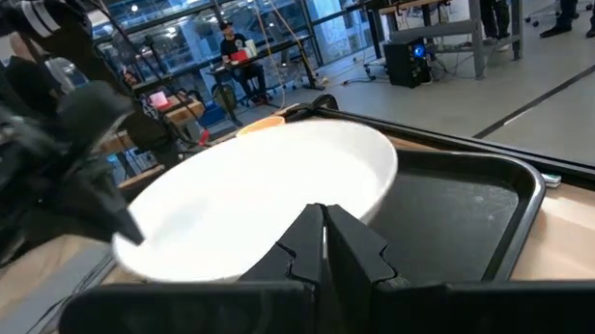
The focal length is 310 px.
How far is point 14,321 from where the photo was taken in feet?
1.312

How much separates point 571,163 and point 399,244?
0.202 m

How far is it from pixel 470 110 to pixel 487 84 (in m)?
0.565

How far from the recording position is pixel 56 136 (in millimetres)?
250

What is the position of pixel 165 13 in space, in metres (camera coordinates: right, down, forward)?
(-1.745, -2.038, 4.129)

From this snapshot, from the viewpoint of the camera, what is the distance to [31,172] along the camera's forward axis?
0.806ft

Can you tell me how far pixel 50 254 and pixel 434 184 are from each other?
2.200ft

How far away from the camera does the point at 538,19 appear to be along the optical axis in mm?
3795

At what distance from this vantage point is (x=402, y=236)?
327 millimetres

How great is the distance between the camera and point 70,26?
47.4cm

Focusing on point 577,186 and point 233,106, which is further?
point 233,106

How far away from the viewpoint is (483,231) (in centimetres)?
29.8

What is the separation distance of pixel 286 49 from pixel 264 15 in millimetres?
556

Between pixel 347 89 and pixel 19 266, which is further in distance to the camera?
pixel 347 89

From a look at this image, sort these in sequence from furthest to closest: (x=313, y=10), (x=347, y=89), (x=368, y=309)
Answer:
(x=313, y=10) → (x=347, y=89) → (x=368, y=309)

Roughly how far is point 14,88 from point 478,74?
3.331 metres

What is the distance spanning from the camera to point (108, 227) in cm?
25.6

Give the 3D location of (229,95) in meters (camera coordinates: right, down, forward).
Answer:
(-0.961, -1.016, 4.433)

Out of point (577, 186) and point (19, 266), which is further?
point (19, 266)

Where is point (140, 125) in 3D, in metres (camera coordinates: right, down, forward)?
(-0.319, -0.086, 0.637)

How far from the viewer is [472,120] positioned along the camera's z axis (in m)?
2.258

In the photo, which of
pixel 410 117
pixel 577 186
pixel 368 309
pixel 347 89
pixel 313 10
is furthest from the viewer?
pixel 313 10

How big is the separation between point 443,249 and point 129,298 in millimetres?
311
